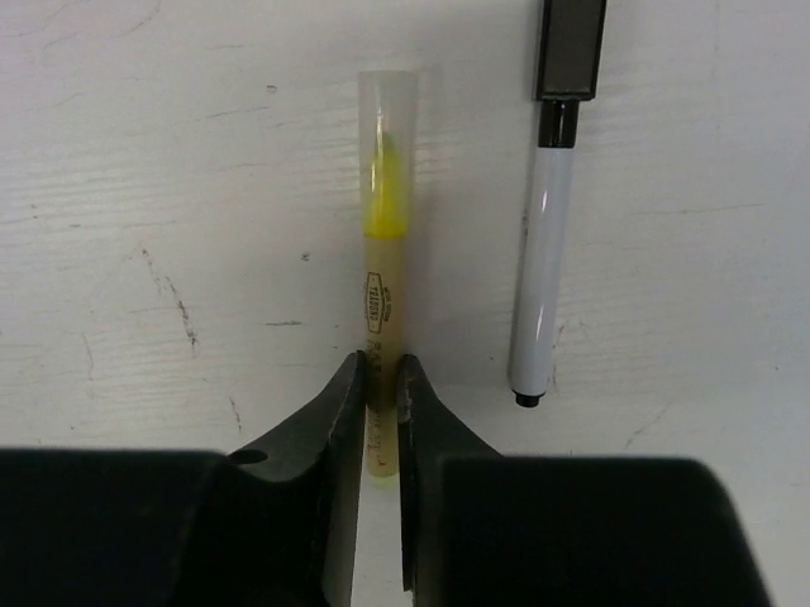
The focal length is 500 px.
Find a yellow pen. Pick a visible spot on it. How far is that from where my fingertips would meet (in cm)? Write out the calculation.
Where the fingertips would meet: at (384, 366), depth ≈ 14.9 cm
Yellow pen: at (386, 91), depth ≈ 12.4 cm
Ahead = object depth − fingertip depth = 12.4 − 14.9 = -2.5 cm
Right of the fingertips ≈ 0.2 cm
Down from the fingertips ≈ -7.2 cm
Total distance = √(ahead² + right² + down²) = √((-2.5)² + 0.2² + (-7.2)²) = 7.6 cm
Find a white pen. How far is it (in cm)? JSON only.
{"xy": [572, 24], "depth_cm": 10.6}
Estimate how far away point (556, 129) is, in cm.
11.6
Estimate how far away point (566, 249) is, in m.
0.13
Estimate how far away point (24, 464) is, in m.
0.03
